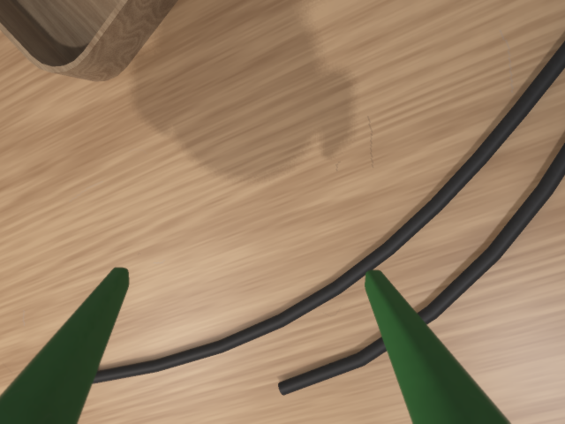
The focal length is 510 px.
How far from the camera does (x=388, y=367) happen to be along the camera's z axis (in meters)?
0.228

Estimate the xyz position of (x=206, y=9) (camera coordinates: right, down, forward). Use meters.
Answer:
(-0.034, -0.091, 0.226)

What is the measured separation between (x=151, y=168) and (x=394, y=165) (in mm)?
113

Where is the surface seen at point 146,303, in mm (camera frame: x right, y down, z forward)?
(-69, 46, 252)

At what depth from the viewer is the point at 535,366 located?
21.5 cm

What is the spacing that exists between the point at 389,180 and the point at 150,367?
146 millimetres

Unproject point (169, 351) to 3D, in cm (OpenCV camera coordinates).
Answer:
(-5.7, 7.0, 25.3)

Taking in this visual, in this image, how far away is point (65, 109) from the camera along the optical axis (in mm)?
249

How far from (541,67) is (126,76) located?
177 millimetres

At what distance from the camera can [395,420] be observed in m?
0.231

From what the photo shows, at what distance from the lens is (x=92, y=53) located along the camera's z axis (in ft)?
0.685

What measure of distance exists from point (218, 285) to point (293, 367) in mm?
52

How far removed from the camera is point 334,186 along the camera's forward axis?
0.224m

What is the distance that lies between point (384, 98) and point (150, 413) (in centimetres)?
19.3

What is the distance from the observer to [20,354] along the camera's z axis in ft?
0.900

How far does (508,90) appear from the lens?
204 millimetres

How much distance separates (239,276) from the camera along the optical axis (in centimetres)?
23.9
